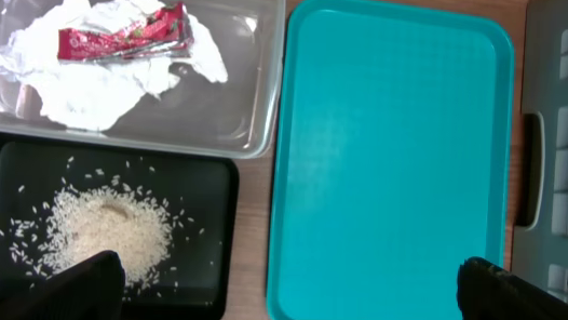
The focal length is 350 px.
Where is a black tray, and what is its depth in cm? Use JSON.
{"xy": [194, 180], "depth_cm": 40.8}
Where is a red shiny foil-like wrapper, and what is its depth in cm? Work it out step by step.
Pixel: (160, 37)
Edge pixels: (57, 57), (189, 27)
Apparent span = sqrt((189 - 57)^2 + (57 - 27)^2) = 135 px
True span: about 13.3 cm
Depth = focal length * true span / apparent span = 350 * 13.3 / 135 = 34.5 cm
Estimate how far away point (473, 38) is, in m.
0.47
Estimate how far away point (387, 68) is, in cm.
45.0
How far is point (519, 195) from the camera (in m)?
0.48
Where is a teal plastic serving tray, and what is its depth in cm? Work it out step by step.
Pixel: (391, 168)
Edge pixels: (277, 163), (507, 178)
Apparent span = sqrt((507 - 277)^2 + (178 - 163)^2) = 230 px
True span: about 30.1 cm
Depth = focal length * true span / apparent span = 350 * 30.1 / 230 = 45.8 cm
